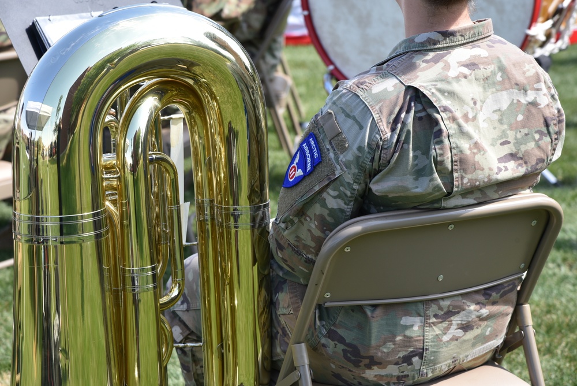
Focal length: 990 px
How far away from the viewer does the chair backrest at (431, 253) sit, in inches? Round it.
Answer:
About 68 inches.
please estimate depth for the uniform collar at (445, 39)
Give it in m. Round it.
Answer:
About 1.76 metres.
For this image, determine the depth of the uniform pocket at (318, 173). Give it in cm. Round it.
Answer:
About 172 centimetres.
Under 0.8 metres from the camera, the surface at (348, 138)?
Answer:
Nope.
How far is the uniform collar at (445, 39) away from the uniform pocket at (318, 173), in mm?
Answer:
About 329 millimetres.
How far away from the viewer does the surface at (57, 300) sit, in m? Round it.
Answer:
About 1.58 metres.
